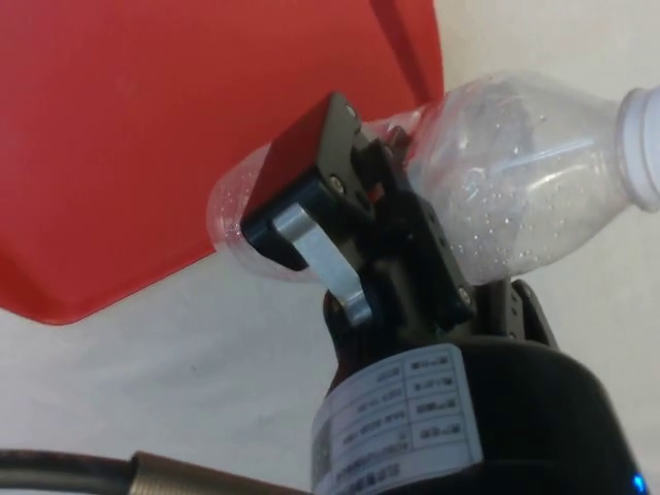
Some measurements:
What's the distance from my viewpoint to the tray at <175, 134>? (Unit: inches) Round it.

around 17 in

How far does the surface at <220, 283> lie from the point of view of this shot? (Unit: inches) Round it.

around 20 in

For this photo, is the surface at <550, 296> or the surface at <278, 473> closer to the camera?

the surface at <550, 296>

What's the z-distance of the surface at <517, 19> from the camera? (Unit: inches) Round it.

around 16 in

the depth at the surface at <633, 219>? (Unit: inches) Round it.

around 19 in

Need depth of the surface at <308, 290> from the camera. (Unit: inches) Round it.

around 20 in

